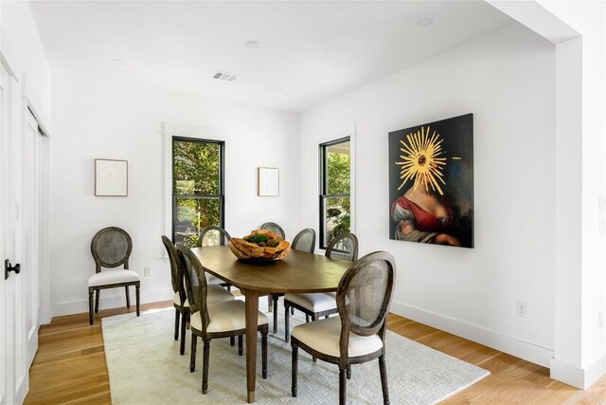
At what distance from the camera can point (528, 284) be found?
2.86 metres

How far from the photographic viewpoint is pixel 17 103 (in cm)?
217

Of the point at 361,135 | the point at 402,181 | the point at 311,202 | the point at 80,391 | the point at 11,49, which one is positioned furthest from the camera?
the point at 311,202

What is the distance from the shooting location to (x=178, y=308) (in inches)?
117

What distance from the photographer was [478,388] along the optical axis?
7.91ft

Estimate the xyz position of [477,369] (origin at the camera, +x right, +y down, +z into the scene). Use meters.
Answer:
(1.32, 1.26, 2.67)

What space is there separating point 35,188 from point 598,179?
474cm

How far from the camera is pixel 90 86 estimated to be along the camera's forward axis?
418cm

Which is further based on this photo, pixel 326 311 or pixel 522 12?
pixel 326 311

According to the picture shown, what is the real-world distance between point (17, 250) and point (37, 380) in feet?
3.41

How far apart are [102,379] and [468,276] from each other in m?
3.13

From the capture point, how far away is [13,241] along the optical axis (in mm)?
2104

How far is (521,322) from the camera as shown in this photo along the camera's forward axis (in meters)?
2.91

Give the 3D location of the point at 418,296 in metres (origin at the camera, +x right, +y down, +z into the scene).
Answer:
(1.26, 1.01, 3.82)

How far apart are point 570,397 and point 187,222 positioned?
4339 mm

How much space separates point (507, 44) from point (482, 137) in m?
0.78

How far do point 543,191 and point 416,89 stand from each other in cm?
168

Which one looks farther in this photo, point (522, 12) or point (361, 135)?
point (361, 135)

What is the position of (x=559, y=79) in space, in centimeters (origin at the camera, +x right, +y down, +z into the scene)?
(184, -89, 254)

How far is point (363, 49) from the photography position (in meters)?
3.42

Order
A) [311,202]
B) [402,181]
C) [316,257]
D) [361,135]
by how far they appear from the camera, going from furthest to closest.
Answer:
[311,202]
[361,135]
[402,181]
[316,257]

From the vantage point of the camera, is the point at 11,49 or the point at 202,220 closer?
the point at 11,49

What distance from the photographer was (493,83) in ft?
10.1
